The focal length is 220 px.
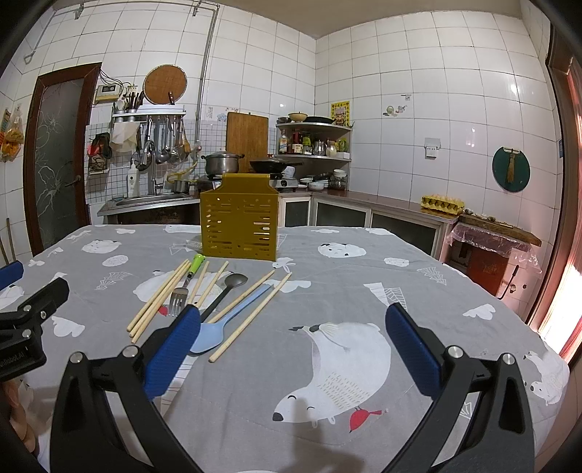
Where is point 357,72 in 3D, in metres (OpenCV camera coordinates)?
(0.669, -1.705, 1.755)

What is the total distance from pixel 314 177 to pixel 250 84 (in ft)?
3.866

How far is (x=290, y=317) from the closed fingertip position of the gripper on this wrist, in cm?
14.9

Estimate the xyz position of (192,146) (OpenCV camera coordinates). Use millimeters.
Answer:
(-779, -732, 1537)

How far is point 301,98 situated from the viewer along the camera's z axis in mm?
2134

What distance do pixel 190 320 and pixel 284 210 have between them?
1.573 meters

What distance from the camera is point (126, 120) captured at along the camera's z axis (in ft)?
3.578

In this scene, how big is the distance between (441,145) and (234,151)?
174.3 cm

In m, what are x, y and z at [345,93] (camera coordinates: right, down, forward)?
(0.557, -1.518, 1.935)

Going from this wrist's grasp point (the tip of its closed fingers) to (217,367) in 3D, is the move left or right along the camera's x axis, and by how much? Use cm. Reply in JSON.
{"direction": "left", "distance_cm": 7.1}

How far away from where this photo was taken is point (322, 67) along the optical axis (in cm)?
204.4

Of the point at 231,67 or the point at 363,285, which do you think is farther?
the point at 231,67

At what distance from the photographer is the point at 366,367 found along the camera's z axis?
0.611 ft

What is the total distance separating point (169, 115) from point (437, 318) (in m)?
1.866

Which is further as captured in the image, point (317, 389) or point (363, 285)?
point (363, 285)

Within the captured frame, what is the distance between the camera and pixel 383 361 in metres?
0.192

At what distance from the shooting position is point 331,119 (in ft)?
6.383

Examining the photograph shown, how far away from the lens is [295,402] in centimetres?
14.9

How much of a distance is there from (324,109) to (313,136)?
0.435m

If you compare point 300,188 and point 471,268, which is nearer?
point 471,268

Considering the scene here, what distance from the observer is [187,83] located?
133.8 cm

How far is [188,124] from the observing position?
1489mm

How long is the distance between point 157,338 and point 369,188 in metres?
2.139

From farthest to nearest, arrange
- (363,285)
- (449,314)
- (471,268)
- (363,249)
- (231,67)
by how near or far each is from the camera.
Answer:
(231,67)
(471,268)
(363,249)
(363,285)
(449,314)

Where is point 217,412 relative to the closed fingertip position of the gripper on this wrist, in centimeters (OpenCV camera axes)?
(-6.0, 10.1, 0.2)

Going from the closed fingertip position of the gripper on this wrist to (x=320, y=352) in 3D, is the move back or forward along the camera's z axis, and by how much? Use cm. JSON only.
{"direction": "forward", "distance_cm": 8.0}

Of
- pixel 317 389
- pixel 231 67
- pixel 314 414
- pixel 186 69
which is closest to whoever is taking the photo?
pixel 314 414
